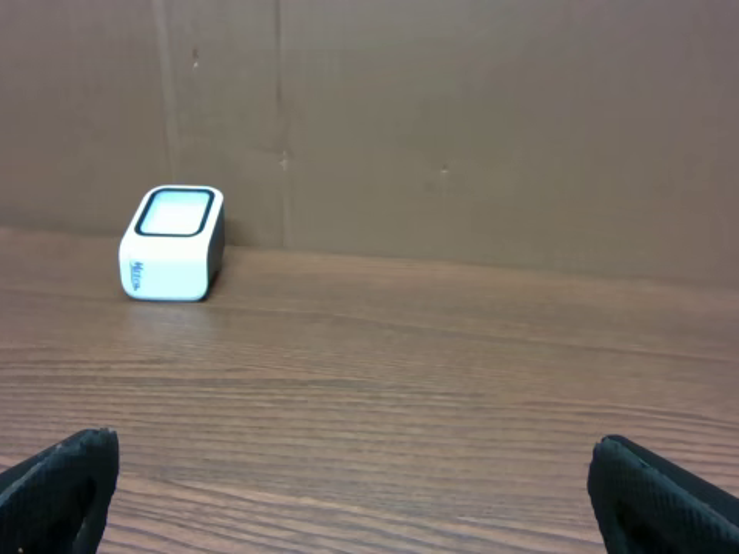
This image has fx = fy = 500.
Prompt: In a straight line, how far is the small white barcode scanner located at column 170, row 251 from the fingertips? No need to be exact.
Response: Looks like 0.44 metres.

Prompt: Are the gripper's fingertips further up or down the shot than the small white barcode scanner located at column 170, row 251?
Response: The gripper's fingertips are further down in the shot.

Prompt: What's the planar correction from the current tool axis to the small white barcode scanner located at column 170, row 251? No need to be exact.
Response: You'd move 0.18 metres to the left and 0.11 metres down.

